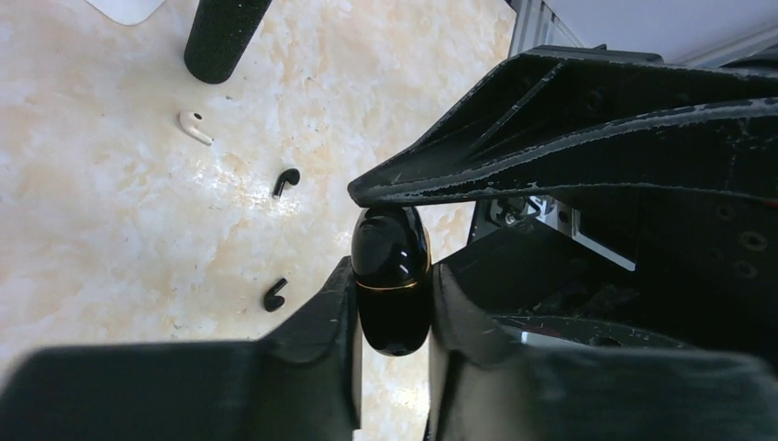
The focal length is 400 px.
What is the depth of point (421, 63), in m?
0.48
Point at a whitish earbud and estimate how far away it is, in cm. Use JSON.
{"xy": [190, 118], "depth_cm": 31.7}
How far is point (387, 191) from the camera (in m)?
0.12
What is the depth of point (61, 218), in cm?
26.7
